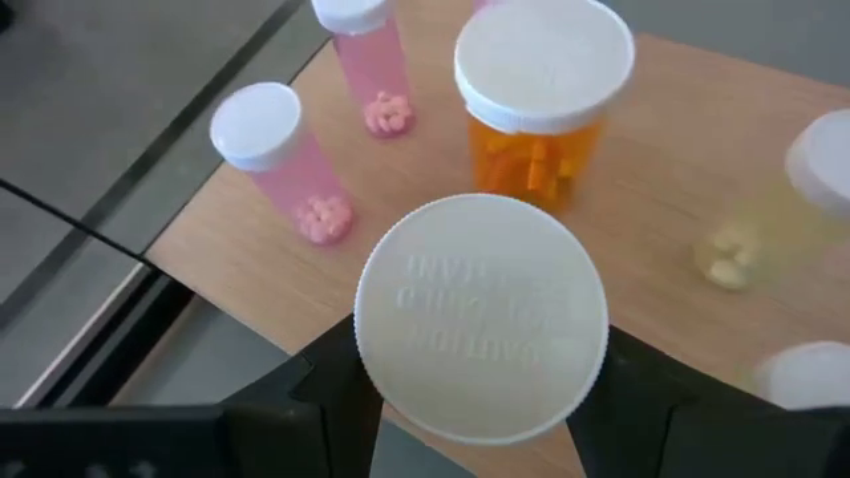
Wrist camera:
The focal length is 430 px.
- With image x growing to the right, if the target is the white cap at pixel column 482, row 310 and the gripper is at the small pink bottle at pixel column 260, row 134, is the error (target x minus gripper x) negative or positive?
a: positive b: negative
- a: positive
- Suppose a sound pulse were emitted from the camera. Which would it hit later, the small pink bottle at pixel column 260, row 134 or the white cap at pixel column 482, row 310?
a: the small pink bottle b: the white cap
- a: the small pink bottle
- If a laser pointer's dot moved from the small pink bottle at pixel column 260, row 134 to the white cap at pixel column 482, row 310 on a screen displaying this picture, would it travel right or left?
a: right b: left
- a: right
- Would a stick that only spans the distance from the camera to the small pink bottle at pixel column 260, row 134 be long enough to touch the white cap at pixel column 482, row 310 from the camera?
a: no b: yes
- b: yes
